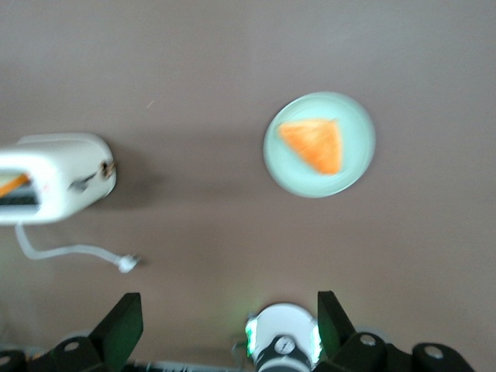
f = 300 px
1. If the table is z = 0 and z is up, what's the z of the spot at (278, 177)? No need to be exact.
2 cm
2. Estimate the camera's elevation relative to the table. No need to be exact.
60 cm
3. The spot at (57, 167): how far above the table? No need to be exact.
15 cm
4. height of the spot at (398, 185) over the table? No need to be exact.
0 cm
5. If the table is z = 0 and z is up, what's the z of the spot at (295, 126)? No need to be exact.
2 cm
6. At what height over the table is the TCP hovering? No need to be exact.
47 cm
